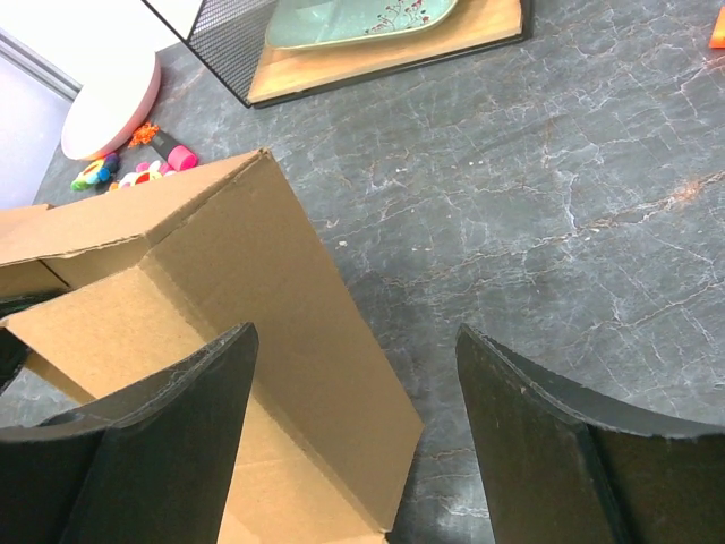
Pixel (403,187): how much farther than pixel (344,493)?
[1] 15 centimetres
[2] 25 centimetres
-> 1
Is pixel (346,56) in front of pixel (539,405), as seen from the camera?
[1] Yes
[2] No
-> 2
Find out if pixel (406,283) is farther than 20 centimetres from the camera
[1] No
[2] Yes
-> 2
